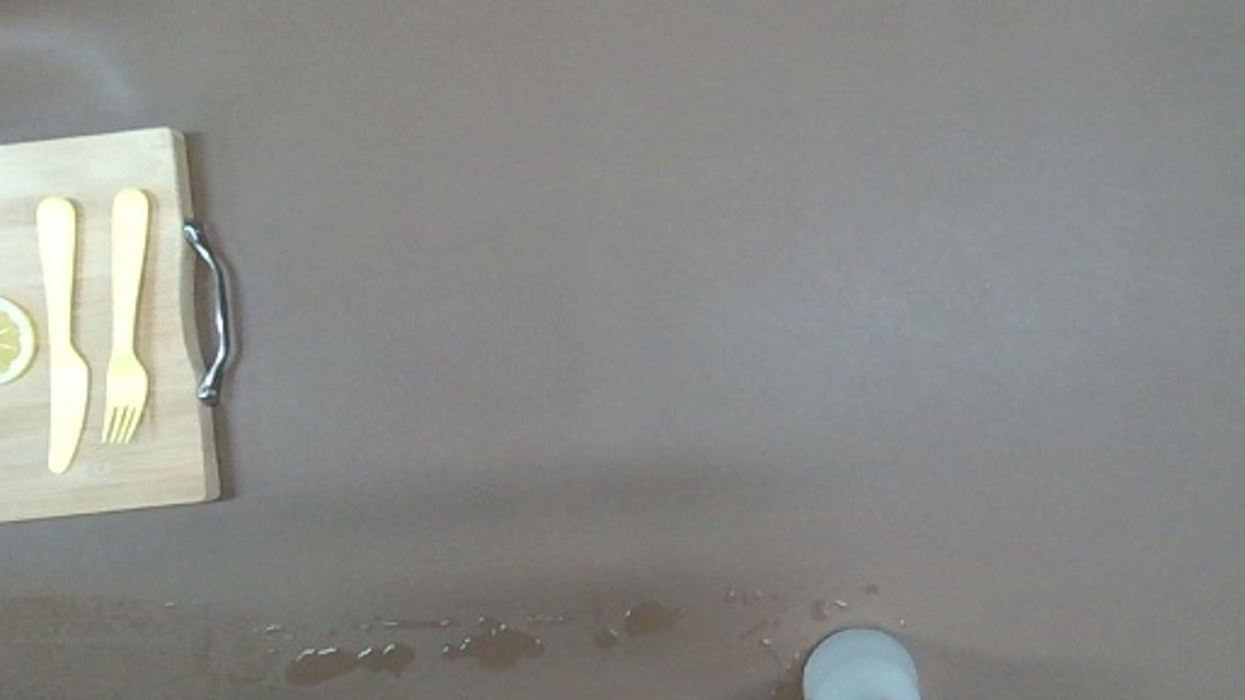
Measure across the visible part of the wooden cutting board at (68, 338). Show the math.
Actual size ≈ 23.9 cm
Endpoints: (49, 142), (86, 513)
Apparent size = √((86 - 49)² + (513 - 142)²) = 373 px
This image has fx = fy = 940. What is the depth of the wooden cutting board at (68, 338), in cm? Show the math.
Depth = focal length · actual size / apparent size = 940 · 23.9 / 373 = 60.2 cm
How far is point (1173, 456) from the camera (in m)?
0.577
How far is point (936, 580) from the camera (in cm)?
58.4
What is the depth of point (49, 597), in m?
0.610
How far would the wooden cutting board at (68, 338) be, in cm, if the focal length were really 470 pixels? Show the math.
Depth = focal length · actual size / apparent size = 470 · 23.9 / 373 = 30.1 cm
